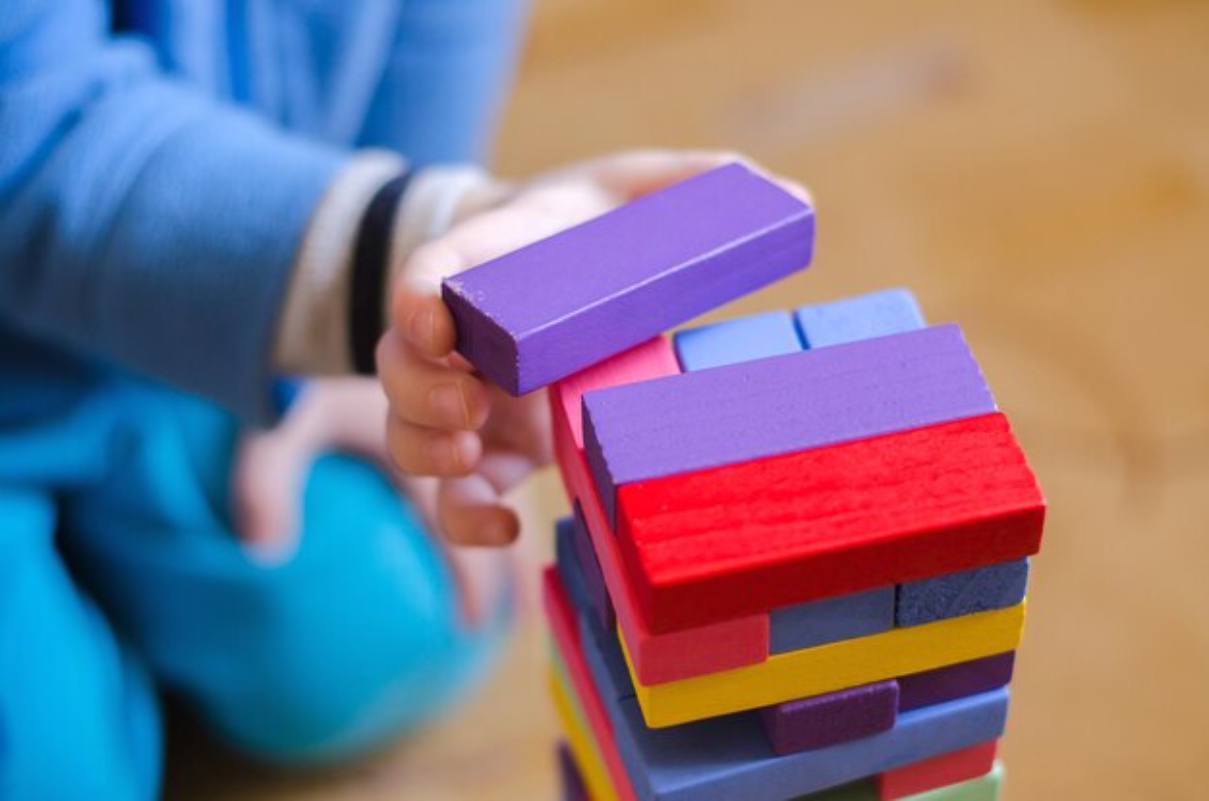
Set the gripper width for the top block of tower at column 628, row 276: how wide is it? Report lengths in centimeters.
Just about 2.4 cm.
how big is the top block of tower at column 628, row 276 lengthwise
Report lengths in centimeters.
Around 6.9 cm long.
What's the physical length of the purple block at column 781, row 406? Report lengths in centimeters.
It's 6.8 cm long.
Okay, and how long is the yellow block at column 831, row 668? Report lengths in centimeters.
6.6 cm end to end.
